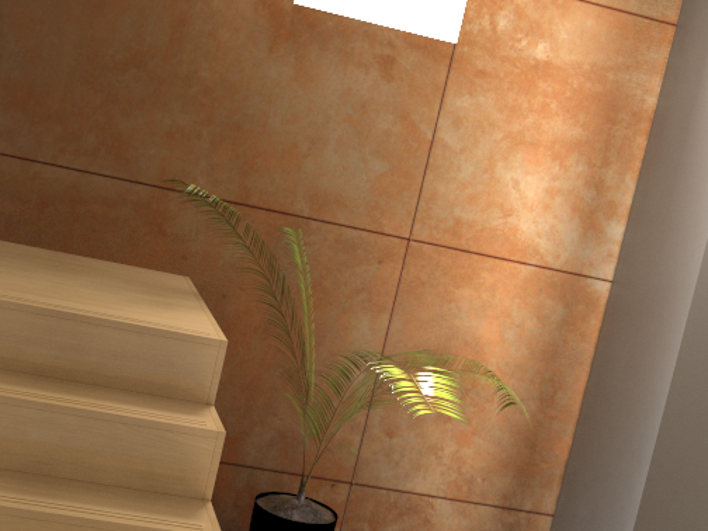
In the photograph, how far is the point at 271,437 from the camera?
4.48m

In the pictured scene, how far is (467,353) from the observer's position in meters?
4.60

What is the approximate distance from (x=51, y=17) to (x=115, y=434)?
5.37ft

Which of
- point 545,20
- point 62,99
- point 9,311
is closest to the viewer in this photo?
point 9,311

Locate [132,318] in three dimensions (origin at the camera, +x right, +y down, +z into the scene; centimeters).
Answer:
(-60, 14, 335)

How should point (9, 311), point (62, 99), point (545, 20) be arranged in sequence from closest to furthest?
point (9, 311) < point (62, 99) < point (545, 20)

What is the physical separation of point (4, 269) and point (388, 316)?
145 cm

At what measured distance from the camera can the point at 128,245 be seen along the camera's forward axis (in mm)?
4242

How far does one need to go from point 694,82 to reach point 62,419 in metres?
2.53

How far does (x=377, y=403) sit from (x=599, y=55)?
1.50m

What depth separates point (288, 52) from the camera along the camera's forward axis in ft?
14.0

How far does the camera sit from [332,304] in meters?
4.45

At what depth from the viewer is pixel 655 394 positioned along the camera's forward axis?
423cm

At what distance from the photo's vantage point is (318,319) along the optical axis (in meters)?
4.44

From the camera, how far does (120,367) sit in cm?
329

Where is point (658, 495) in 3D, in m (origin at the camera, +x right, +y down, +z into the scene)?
(0.93, 0.70, 3.86)

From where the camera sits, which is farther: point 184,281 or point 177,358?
point 184,281

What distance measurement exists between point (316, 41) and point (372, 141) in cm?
40

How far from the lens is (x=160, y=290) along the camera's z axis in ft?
12.8

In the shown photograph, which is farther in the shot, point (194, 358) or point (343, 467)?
point (343, 467)

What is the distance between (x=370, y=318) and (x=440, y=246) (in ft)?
1.19

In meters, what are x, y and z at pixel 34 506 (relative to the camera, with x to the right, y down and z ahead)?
(-0.72, 0.55, 2.82)

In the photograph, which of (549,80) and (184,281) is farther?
(549,80)
